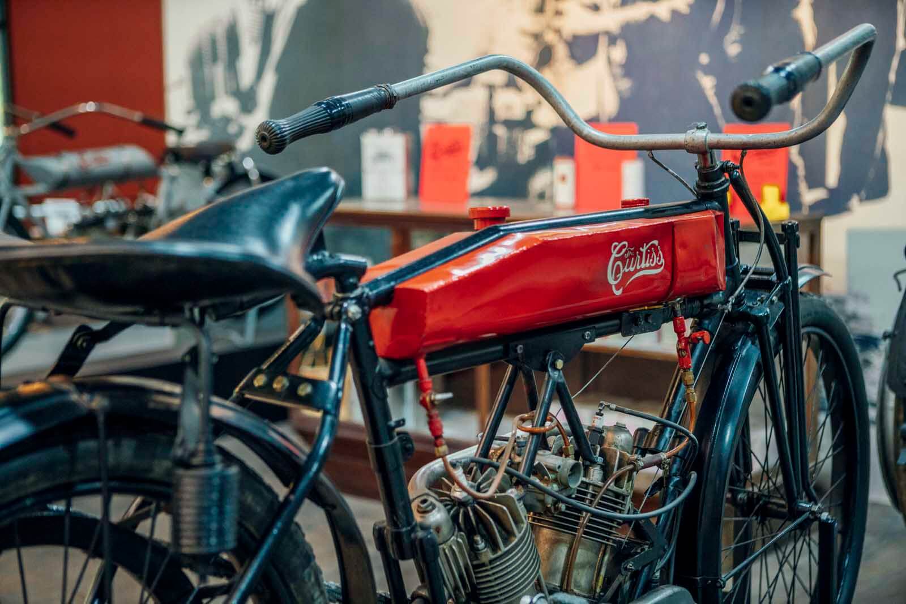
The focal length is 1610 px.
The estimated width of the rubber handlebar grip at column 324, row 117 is 0.03m.
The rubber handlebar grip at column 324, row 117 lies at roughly 1.59m from the camera.
